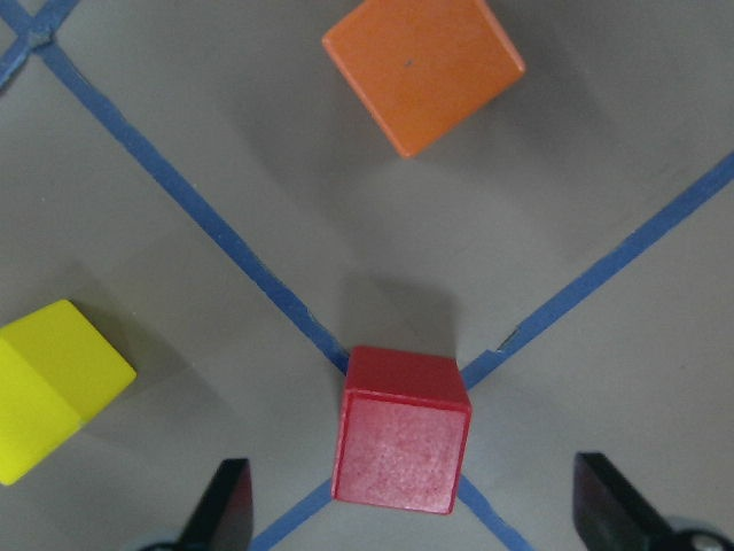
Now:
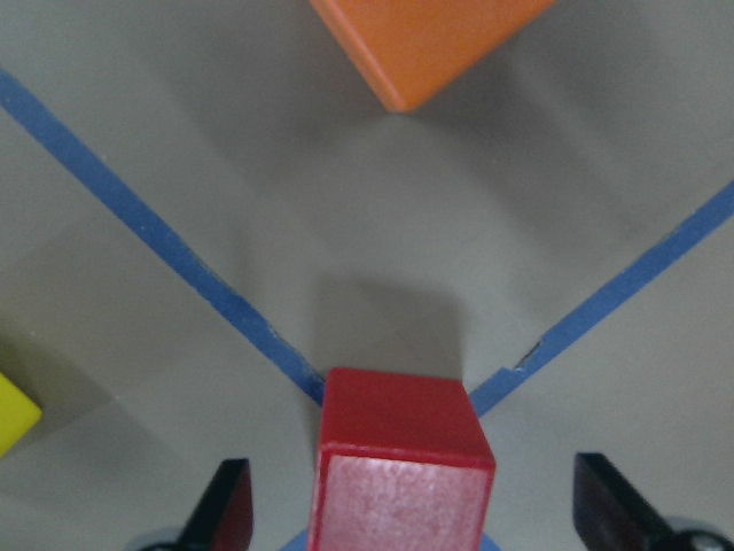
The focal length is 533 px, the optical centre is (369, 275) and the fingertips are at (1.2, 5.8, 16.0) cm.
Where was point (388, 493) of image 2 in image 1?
[393, 428]
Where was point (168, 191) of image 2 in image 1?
[239, 210]
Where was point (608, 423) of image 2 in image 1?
[573, 398]
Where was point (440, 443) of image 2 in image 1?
[431, 392]
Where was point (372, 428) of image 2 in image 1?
[382, 380]
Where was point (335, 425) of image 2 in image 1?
[356, 377]
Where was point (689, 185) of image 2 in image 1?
[629, 211]
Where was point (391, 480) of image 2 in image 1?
[395, 418]
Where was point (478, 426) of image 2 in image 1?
[462, 386]
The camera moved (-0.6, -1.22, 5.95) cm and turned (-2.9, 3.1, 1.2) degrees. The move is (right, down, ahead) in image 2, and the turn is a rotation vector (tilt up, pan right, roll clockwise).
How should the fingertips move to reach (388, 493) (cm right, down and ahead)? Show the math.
Match in image 1: (393, 428)
Lens distortion: small
With the camera's turn undone = (393, 428) rotated by (2.9, -3.1, -1.2) degrees = (367, 399)
Parallax in y = 399 - 493 = -94 px
Pixels from centre = 399 - 275 = 124 px
Depth = (focal length · move down - pixels from centre · move ahead) / parallax = (533 · (-1.22) - 124 · 5.95) / (-94) = (-650.26 - 737.8) / (-94) = -1388.06 / (-94) = 14.8 cm
Right of the camera = (x - centre x) · depth / focal length = (388 - 369) · 14.8 / 533 = 0.5 cm
Down from the camera = (y - centre y) · depth / focal length = (493 - 275) · 14.8 / 533 = 6.1 cm
Offset = (right, down, depth) - fingertips = (0.5, 6.1, 14.8) - (1.2, 5.8, 16.0) = (-0.7, 0.3, -1.2) cm
If I closed now, would that point be between the fingertips? yes
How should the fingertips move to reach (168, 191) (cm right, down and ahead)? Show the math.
Match in image 1: (239, 210)
Lens distortion: small
With the camera's turn undone = (239, 210) rotated by (2.9, -3.1, -1.2) degrees = (205, 184)
Parallax in x = 205 - 168 = 37 px
Pixels from centre = 205 - 369 = -164 px
Depth = (focal length · move right - pixels from centre · move ahead) / parallax = (533 · (-0.6) - (-164) · 5.95) / 37 = (-319.8 - (-975.8)) / 37 = 656 / 37 = 17.7 cm
Right of the camera = (x - centre x) · depth / focal length = (168 - 369) · 17.7 / 533 = -6.7 cm
Down from the camera = (y - centre y) · depth / focal length = (191 - 275) · 17.7 / 533 = -2.8 cm
Offset = (right, down, depth) - fingertips = (-6.7, -2.8, 17.7) - (1.2, 5.8, 16.0) = (-7.9, -8.6, 1.7) cm
If I closed now, would that point be between the fingertips? no
